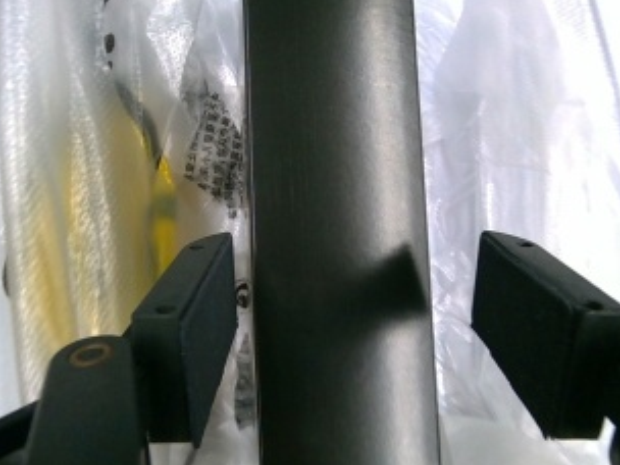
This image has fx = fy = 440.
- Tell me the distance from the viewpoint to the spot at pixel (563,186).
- approx. 0.145 m
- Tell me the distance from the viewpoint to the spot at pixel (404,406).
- approx. 0.114 m
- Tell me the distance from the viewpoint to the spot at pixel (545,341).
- approx. 0.074 m
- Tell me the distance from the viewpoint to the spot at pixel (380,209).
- approx. 0.116 m
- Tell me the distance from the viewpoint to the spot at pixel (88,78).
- approx. 0.112 m
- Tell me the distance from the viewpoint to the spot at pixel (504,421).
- approx. 0.149 m
